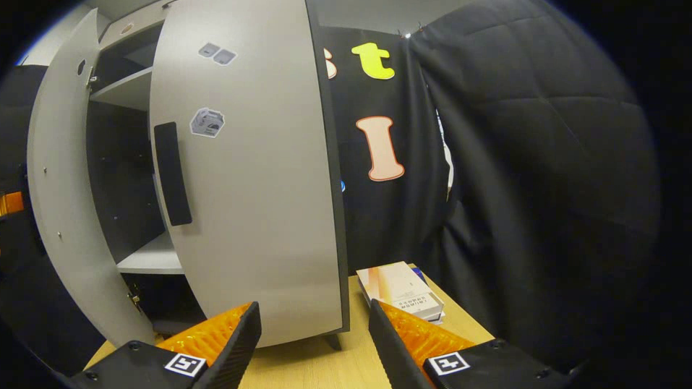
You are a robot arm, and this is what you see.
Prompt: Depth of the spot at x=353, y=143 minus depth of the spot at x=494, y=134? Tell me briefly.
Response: Measured from the camera, the spot at x=353, y=143 sits behind the spot at x=494, y=134 by 21.5 cm.

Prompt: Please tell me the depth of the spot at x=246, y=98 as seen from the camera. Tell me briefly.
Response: The distance from the camera to the spot at x=246, y=98 is 27.3 cm.

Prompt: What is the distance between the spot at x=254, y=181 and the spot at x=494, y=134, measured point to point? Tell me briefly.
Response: The spot at x=494, y=134 lies at a distance from the spot at x=254, y=181 of about 82.9 cm.

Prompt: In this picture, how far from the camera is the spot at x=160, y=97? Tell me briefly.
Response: The spot at x=160, y=97 sits 21.3 cm from the camera.

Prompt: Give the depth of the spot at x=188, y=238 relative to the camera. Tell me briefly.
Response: The distance between the lens and the spot at x=188, y=238 is 27.5 cm.

